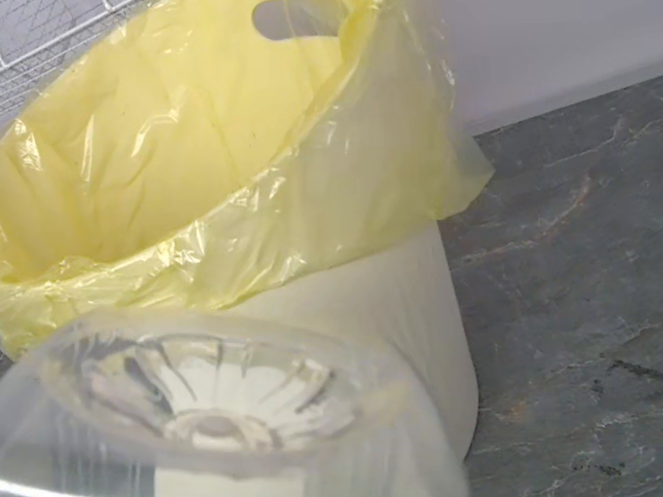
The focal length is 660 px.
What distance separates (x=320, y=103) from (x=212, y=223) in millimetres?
67

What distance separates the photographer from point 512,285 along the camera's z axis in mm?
574

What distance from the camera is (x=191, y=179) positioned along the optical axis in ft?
1.684

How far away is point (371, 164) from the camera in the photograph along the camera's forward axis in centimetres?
28.5

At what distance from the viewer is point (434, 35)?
331 mm

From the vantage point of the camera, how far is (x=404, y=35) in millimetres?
304

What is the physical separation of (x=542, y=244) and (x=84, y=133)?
0.379 m

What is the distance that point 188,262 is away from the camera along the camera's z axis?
260mm

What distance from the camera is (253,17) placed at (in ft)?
1.475

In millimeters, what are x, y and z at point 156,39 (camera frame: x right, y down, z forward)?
(-127, -140, 458)

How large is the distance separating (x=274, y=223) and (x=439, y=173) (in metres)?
0.082

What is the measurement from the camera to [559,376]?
0.507 m

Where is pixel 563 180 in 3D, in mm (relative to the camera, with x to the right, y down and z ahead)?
(190, -53, 632)

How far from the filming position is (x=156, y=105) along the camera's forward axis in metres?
0.481

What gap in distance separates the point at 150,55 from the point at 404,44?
0.759 ft

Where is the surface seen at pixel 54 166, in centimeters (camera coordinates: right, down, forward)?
(-19.6, -5.5, 43.5)

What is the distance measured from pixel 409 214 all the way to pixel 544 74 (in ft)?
1.564
